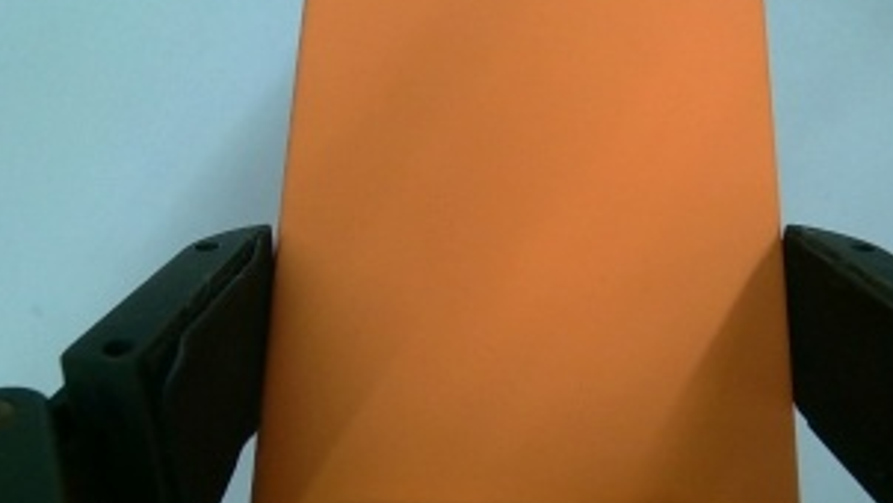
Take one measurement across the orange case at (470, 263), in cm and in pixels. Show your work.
True size ≈ 7.1 cm
Opposite edges: (279, 263), (779, 263)
Apparent size = 779 - 279 = 500 px
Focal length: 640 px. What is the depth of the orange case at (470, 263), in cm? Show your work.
Distance from the camera = focal length * true size / apparent size = 640 * 7.1 / 500 = 9.1 cm
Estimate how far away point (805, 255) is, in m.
0.088
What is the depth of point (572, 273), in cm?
9.0
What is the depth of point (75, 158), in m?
0.204
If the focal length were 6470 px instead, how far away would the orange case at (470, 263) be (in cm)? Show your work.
Distance from the camera = focal length * true size / apparent size = 6470 * 7.1 / 500 = 91.9 cm
